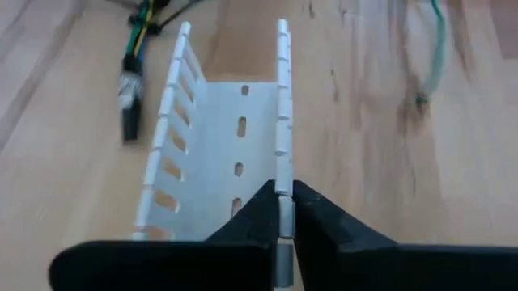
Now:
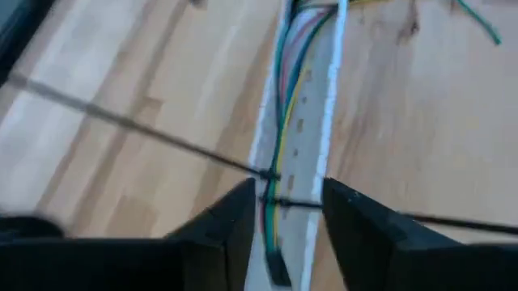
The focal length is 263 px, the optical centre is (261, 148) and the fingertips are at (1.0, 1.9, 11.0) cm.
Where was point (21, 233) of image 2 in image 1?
out of view
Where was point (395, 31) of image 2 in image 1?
[394, 112]
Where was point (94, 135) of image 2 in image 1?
out of view
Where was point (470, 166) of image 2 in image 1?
out of view
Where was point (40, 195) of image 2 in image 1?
out of view
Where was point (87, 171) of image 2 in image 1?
out of view
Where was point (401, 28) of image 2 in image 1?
[401, 108]
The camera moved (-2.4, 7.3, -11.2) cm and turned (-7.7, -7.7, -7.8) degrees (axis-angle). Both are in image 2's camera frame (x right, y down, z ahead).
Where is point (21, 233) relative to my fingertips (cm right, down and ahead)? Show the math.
Same point in image 1: out of view, so can't triangulate
Depth ≈ 22.9 cm
Right of the camera ≈ -21.2 cm
Down from the camera ≈ 7.5 cm
Offset = (right, down, depth) - fingertips = (-21.2, 7.5, 22.9) - (1.0, 1.9, 11.0) = (-22.2, 5.6, 11.9) cm
If I closed now, would that point be between the fingertips? no
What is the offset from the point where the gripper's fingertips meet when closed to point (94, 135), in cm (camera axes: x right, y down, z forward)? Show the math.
Same point in image 1: out of view, so can't triangulate
Depth ≈ 25.9 cm
Right of the camera ≈ -16.7 cm
Down from the camera ≈ -1.3 cm
Offset = (right, down, depth) - fingertips = (-16.7, -1.3, 25.9) - (1.0, 1.9, 11.0) = (-17.7, -3.2, 14.9) cm
If I closed now, would that point be between the fingertips? no
